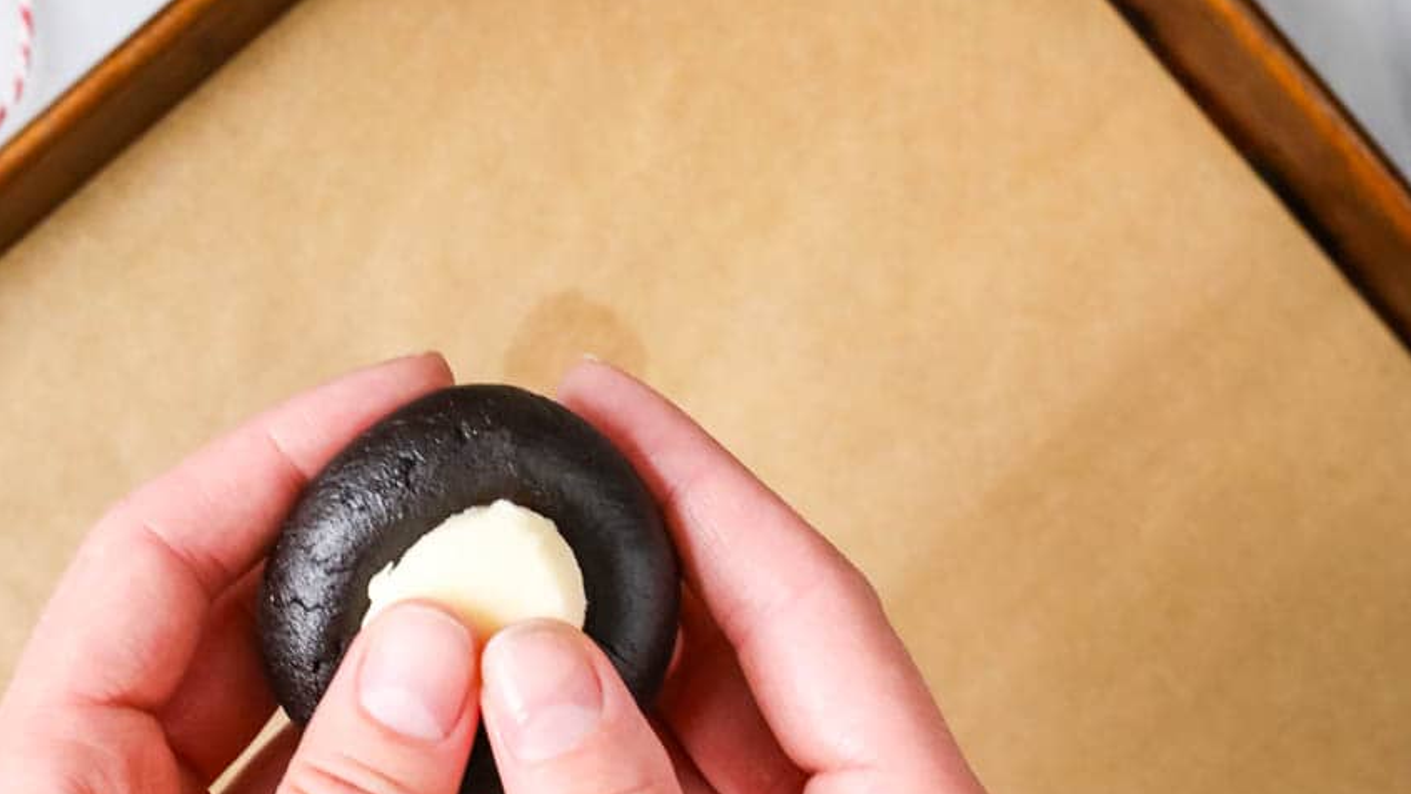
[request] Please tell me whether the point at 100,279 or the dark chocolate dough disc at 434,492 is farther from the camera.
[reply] point at 100,279
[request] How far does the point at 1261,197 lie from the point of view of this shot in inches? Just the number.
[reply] 25.6
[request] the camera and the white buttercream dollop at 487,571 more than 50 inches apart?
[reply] No
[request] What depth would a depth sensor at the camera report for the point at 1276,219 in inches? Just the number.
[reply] 25.6
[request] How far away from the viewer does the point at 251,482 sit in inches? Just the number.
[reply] 22.9
